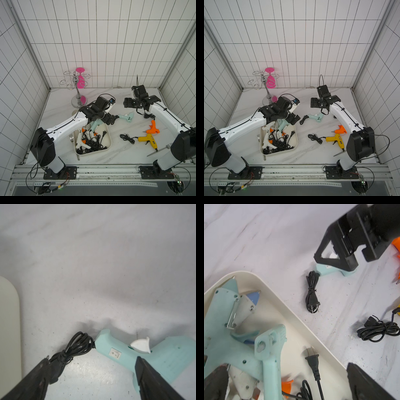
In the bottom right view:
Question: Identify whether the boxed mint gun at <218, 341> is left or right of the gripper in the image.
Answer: Left!

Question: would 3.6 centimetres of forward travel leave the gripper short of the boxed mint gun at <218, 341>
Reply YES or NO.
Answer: YES.

